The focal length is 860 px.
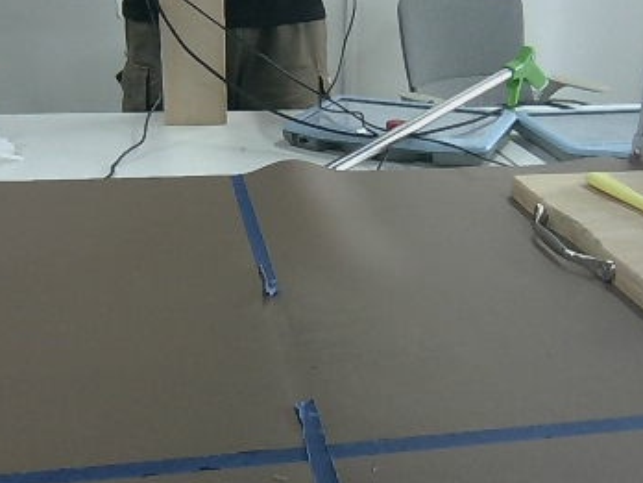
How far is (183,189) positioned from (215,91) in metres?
0.632

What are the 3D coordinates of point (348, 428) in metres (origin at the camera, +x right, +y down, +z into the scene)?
(0.012, 0.083, 0.383)

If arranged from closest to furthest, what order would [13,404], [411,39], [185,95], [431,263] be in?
[13,404] < [431,263] < [185,95] < [411,39]

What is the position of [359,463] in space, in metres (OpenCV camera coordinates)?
(0.016, 0.093, 0.358)

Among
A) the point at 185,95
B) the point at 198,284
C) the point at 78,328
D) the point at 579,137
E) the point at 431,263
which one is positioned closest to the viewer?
the point at 78,328

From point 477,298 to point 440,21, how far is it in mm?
1863

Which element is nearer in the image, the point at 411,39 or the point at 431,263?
the point at 431,263

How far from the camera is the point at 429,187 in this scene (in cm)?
70.7

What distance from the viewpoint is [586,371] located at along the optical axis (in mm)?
434

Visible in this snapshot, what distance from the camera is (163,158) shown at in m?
1.147

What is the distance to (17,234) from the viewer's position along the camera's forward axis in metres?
0.591

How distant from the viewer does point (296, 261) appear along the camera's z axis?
1.828ft

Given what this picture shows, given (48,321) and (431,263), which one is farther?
(431,263)

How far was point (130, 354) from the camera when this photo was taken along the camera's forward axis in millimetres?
442

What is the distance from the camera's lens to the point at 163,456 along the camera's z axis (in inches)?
14.24

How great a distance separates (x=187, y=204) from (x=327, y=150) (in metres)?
0.546

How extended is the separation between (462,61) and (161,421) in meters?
2.047

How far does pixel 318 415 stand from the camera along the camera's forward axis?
1.286ft

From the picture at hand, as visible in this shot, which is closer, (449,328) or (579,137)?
(449,328)

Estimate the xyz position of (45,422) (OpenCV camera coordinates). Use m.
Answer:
(-0.123, 0.081, 0.383)

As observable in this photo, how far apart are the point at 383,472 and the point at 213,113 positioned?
1012mm

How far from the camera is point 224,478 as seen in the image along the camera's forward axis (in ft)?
1.141

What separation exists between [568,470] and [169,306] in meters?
0.241
